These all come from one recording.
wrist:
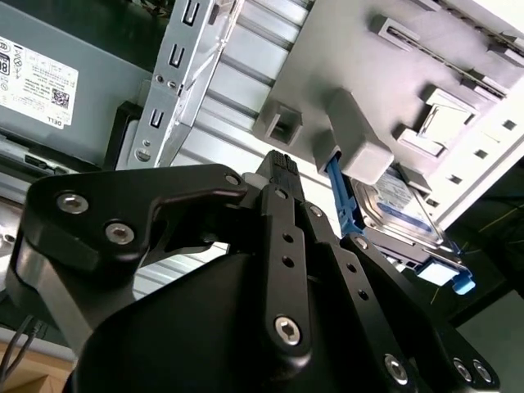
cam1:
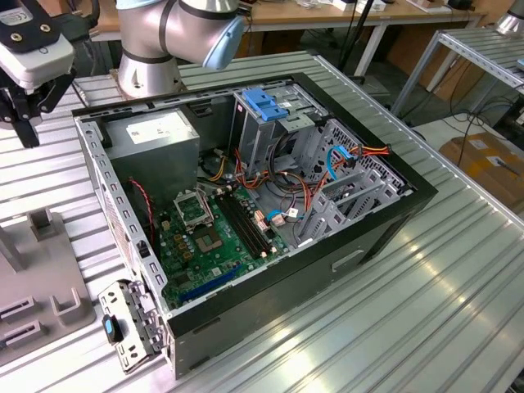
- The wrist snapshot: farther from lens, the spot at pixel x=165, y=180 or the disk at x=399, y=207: disk at x=399, y=207
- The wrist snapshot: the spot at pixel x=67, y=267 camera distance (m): 0.068
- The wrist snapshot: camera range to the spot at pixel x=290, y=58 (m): 0.323
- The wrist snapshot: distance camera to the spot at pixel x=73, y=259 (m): 0.067
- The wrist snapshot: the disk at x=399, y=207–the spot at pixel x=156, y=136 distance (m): 0.217
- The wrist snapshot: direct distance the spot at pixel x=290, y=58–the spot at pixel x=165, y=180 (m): 0.269
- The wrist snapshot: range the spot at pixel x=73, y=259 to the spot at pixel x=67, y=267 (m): 0.003
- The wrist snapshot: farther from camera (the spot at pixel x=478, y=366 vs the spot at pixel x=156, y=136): spot at pixel x=156, y=136
